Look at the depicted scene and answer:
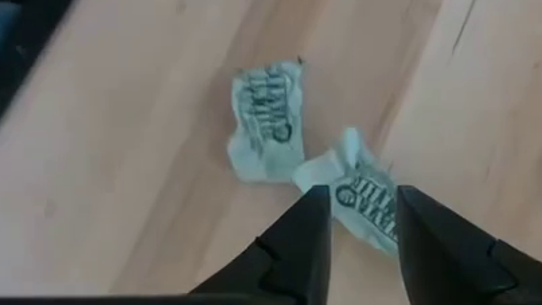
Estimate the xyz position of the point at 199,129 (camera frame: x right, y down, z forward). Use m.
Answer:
(-0.026, -0.009, 0.171)

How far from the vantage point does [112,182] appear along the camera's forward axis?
0.172 m

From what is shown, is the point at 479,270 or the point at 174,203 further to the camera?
the point at 174,203

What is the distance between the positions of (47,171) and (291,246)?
13.4 cm

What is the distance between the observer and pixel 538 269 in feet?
0.200

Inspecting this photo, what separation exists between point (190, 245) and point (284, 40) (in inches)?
3.34

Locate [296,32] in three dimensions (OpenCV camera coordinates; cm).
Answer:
(1.0, -4.8, 17.3)

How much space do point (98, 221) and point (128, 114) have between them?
0.041 metres

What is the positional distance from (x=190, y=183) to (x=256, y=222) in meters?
0.029

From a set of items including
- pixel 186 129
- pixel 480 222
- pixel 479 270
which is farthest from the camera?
pixel 186 129

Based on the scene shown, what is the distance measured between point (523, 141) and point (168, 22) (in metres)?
0.146

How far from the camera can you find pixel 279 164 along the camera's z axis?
0.523 feet

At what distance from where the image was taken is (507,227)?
5.82 inches

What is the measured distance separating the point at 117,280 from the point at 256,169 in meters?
0.062

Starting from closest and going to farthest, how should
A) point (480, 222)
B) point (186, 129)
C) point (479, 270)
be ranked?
1. point (479, 270)
2. point (480, 222)
3. point (186, 129)

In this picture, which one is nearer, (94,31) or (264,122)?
(264,122)

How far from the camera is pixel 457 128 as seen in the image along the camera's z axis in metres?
0.157

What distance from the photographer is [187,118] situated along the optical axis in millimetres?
173

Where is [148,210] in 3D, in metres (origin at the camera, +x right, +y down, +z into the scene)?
(-0.044, 0.021, 0.168)

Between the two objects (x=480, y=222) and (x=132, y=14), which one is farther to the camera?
(x=132, y=14)

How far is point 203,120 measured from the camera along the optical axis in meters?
0.172

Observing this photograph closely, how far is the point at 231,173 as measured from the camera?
166 millimetres

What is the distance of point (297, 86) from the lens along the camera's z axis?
16.1 cm
